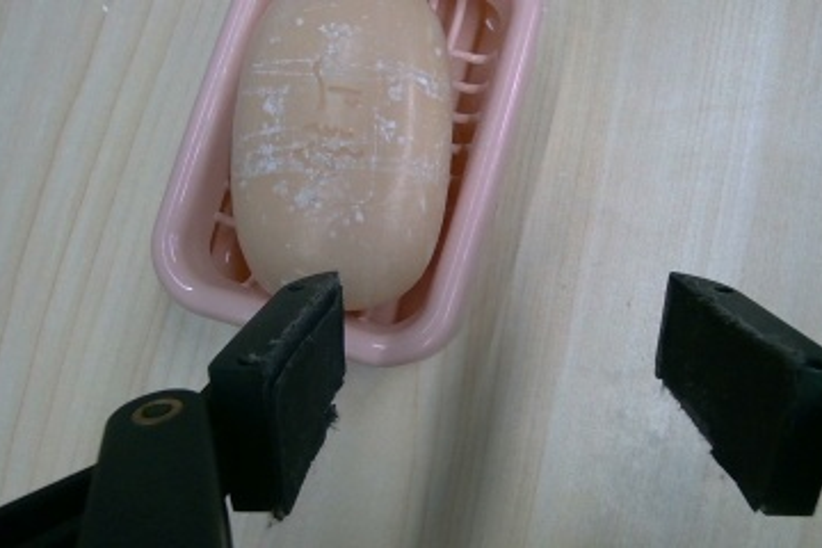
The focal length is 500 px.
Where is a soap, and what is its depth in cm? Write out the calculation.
Pixel: (343, 115)
Edges: (231, 155), (448, 155)
Size in the image = 448 - 231 = 217 px
Real size ≈ 5.5 cm
Depth = focal length · real size / size in the image = 500 · 5.5 / 217 = 12.7 cm
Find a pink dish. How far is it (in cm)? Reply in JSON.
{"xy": [396, 334], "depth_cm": 12.7}
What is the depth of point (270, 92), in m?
0.123
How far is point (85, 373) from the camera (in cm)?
16.1
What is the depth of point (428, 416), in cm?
15.8
